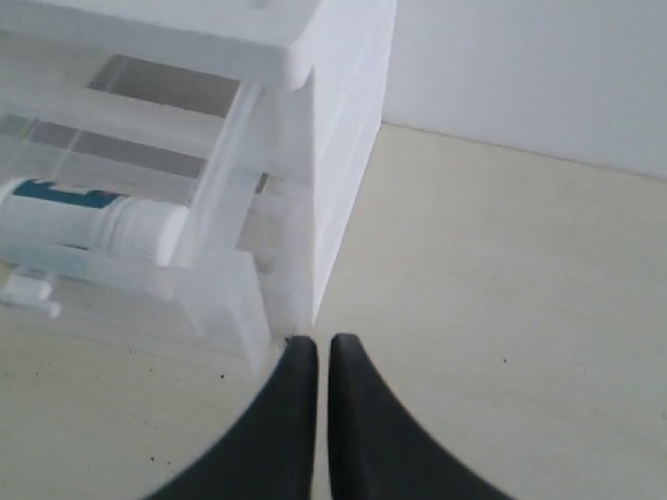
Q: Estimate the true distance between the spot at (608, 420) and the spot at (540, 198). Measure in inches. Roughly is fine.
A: around 8 in
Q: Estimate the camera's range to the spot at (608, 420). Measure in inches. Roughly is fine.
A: around 14 in
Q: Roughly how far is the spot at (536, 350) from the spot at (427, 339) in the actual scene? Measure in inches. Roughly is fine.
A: around 3 in
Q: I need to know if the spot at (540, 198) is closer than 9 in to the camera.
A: no
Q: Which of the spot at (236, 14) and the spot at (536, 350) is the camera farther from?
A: the spot at (536, 350)
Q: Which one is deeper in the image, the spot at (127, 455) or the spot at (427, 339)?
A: the spot at (427, 339)
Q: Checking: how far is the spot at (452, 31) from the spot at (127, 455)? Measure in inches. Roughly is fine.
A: around 15 in
